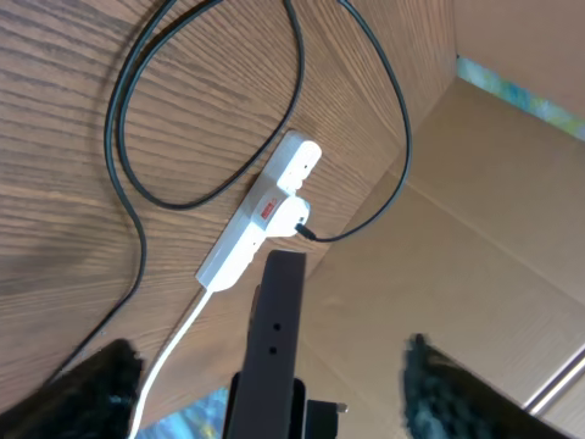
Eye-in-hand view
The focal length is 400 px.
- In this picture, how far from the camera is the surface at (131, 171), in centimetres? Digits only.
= 28.3
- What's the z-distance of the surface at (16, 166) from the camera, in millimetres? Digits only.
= 221
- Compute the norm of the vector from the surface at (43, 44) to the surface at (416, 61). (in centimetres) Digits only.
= 49.3
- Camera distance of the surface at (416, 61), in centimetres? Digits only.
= 56.2
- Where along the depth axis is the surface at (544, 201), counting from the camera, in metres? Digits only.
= 0.667
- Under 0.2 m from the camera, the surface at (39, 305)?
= Nope
